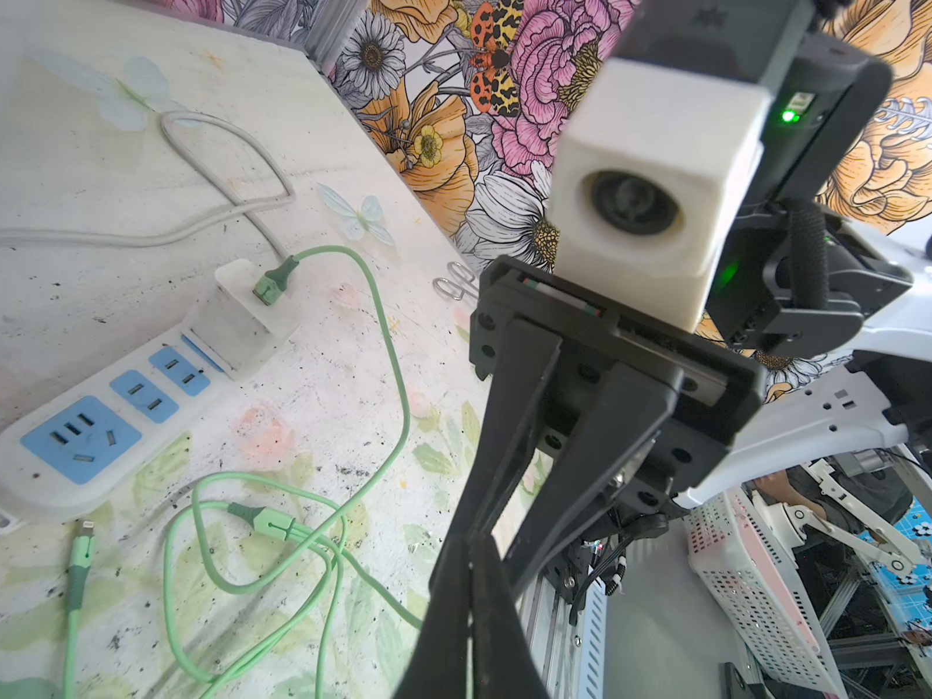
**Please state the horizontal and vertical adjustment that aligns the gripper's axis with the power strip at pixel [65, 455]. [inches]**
The sideways and vertical offset from the gripper's axis to the power strip at pixel [65, 455] is 8.1 in to the left and 2.0 in down.

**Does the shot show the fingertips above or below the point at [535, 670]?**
The fingertips appear above the point at [535, 670] in the shot.

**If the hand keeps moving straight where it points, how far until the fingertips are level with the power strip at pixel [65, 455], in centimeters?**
8.8 cm more.

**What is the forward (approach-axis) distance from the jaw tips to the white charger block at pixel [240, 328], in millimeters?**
That'd be 164 mm.

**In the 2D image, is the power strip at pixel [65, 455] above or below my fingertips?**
The power strip at pixel [65, 455] appears above the fingertips in the 2D image.

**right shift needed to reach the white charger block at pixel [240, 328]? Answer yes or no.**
No

